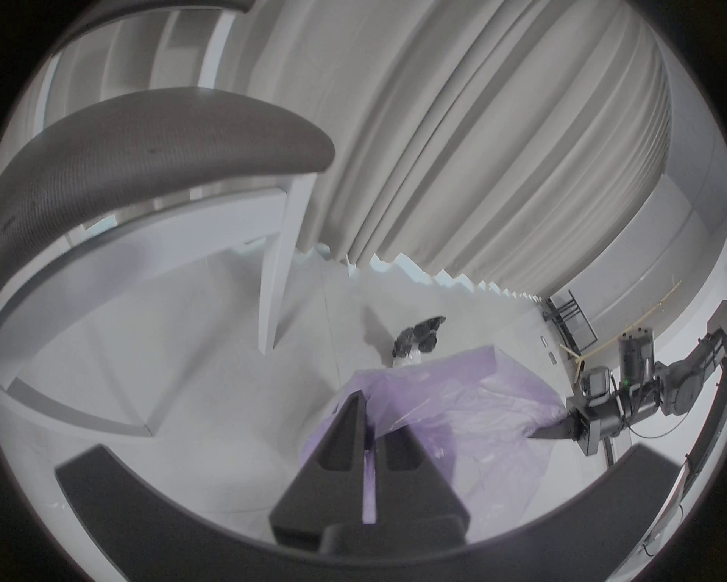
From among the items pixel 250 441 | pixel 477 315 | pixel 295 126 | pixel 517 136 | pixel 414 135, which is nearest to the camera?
pixel 295 126

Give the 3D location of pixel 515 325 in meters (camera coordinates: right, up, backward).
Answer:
(1.105, -0.243, -1.188)

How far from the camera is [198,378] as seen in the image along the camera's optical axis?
1.035 ft

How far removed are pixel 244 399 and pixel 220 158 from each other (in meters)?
0.434

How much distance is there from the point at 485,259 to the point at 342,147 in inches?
38.67

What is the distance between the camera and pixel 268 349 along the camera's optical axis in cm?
40.5

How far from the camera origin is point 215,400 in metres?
0.309

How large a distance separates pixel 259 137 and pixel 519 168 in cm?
83.7

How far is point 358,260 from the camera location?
0.697 meters

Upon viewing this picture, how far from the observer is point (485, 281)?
121.2 cm

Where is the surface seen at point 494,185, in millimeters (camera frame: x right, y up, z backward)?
(492, 399, -590)

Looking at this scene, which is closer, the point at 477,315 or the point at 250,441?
the point at 250,441

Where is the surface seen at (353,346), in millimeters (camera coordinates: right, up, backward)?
(-27, -153, -545)

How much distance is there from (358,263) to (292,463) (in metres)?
0.617

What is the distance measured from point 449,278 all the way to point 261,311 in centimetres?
103.5

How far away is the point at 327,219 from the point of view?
638mm

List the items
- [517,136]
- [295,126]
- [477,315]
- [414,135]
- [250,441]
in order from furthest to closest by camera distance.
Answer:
[477,315] > [517,136] > [414,135] > [250,441] > [295,126]

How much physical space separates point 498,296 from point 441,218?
0.973m

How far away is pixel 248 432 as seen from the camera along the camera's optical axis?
1.006 feet

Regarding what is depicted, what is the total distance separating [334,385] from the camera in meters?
0.453

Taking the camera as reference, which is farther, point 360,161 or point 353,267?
point 353,267

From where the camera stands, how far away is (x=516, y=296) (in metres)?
1.580

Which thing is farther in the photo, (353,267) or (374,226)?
(353,267)
